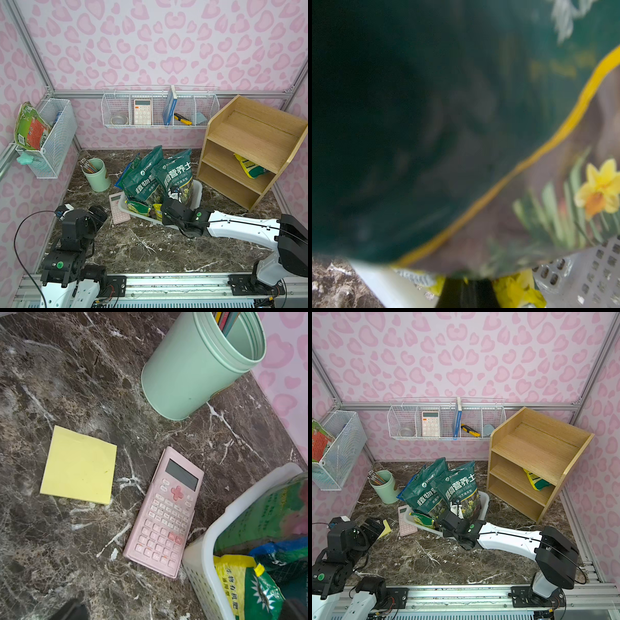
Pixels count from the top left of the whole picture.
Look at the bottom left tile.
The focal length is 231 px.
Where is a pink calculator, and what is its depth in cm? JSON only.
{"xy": [164, 514], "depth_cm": 31.9}
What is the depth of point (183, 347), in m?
0.282
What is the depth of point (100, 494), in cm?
28.4
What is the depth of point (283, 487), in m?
0.282
